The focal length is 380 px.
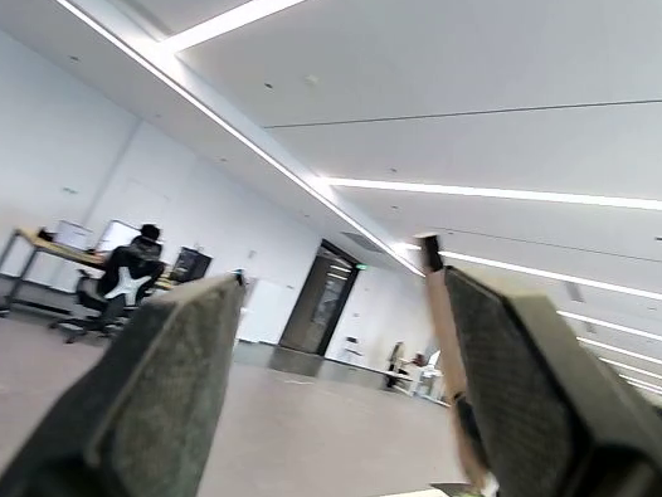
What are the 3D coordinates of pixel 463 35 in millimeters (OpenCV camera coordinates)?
(695, -1115, 2065)

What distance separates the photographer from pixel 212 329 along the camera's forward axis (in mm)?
81

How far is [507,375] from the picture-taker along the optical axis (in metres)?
0.068

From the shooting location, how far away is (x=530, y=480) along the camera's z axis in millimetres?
61

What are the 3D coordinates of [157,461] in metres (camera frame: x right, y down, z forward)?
(-0.028, 0.035, 0.061)

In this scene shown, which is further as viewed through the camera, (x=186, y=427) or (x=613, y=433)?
(x=186, y=427)

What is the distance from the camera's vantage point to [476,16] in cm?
194.7

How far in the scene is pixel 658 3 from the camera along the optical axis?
157.5 centimetres

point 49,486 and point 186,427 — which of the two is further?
point 186,427

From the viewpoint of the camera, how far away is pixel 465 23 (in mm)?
2002

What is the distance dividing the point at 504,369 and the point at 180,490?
6.2cm

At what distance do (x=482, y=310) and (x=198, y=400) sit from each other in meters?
0.060

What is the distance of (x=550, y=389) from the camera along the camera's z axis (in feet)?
0.186

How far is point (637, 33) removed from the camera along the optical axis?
1.720 m

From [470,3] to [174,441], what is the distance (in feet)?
7.565

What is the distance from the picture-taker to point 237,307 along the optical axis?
9.6cm

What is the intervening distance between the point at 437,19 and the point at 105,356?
2386mm

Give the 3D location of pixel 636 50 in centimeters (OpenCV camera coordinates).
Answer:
(140.8, -91.3, 179.4)

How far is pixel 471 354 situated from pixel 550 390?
28 millimetres
